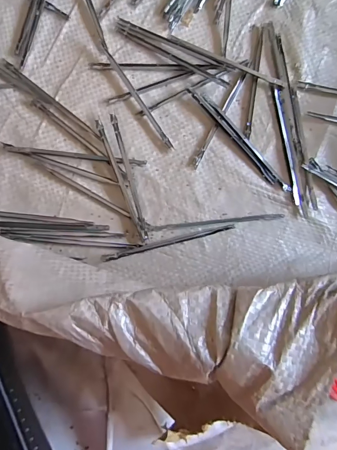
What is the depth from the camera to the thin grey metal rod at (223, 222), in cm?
32.2
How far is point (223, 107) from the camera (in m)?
0.329
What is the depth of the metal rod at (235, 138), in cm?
32.8
